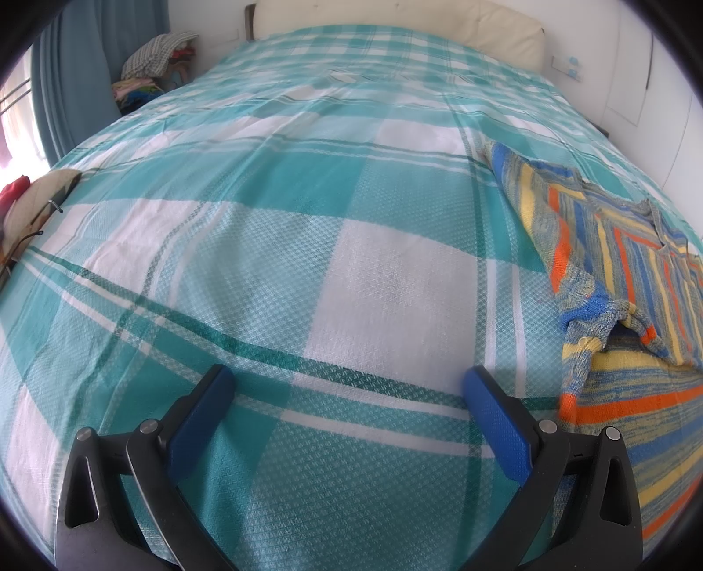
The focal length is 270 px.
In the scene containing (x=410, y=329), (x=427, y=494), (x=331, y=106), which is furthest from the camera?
(x=331, y=106)

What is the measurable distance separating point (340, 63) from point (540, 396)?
3.412ft

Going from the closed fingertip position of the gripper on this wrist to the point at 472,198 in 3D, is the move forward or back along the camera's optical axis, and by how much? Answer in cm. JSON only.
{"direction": "forward", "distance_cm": 2.1}

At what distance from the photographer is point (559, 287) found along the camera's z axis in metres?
0.107

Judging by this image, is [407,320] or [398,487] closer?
[398,487]

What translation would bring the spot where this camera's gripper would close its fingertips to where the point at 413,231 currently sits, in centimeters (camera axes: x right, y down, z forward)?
(3.3, -6.5, 0.2)

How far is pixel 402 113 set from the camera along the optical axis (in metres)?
0.254

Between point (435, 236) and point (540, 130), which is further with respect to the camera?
point (540, 130)

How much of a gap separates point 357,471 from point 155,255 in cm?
14.4

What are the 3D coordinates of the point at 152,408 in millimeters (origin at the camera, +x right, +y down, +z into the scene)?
(-74, 44, 76)

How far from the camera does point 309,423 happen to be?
3.10 inches

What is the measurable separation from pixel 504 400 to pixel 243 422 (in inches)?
3.32

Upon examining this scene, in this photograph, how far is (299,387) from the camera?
86mm

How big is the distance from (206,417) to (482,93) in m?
0.830

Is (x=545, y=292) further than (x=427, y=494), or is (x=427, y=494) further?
(x=545, y=292)

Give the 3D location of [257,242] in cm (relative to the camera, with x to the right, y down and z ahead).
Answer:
(-4.4, -2.4, 12.7)

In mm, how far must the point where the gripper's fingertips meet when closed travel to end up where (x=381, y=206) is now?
84

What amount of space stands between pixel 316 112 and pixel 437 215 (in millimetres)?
211

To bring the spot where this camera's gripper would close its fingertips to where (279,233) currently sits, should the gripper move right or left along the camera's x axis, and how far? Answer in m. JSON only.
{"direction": "left", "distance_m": 0.034}

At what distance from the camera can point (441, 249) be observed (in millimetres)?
126

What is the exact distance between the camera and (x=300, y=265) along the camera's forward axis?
119 millimetres

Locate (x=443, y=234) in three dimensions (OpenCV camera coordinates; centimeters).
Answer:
(4.9, -2.9, 13.2)

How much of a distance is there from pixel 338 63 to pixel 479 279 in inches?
38.06

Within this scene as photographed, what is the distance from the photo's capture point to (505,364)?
0.299 ft

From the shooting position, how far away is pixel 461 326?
0.102 m

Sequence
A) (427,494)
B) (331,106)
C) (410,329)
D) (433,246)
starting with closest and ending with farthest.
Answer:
1. (427,494)
2. (410,329)
3. (433,246)
4. (331,106)

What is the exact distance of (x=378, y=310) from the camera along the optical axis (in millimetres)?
105
